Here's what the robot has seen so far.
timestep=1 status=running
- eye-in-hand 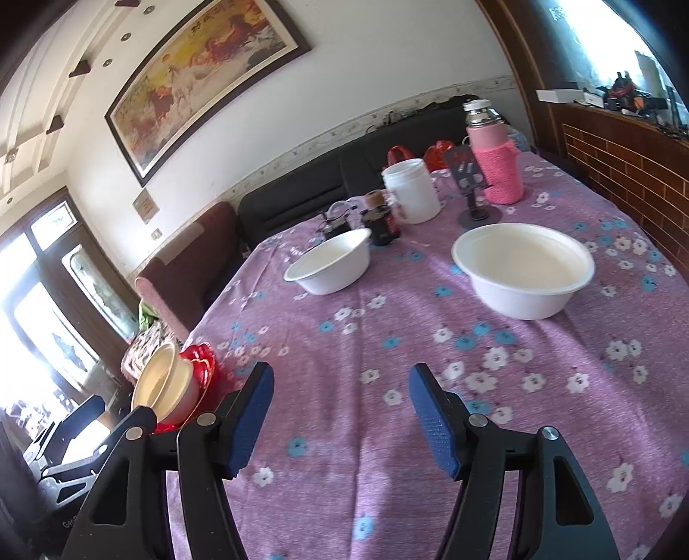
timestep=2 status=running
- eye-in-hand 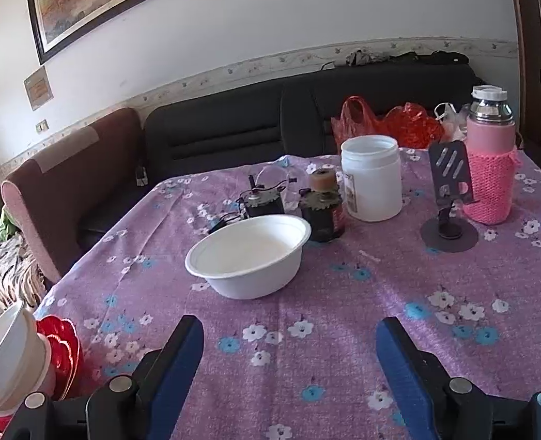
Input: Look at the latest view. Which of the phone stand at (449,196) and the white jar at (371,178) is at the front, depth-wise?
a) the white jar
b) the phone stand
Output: b
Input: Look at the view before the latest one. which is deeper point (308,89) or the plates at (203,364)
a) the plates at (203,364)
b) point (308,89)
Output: b
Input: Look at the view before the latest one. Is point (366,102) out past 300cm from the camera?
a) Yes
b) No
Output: b
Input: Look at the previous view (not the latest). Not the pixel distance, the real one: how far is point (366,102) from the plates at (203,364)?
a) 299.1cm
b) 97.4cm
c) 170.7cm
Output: c
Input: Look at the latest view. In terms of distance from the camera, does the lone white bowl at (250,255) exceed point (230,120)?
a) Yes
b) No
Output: b
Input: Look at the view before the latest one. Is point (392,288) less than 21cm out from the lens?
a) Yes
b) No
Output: b
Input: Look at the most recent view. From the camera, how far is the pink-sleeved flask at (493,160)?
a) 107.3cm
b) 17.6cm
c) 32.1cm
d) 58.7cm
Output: c
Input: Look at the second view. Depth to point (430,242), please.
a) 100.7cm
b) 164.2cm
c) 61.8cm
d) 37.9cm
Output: d
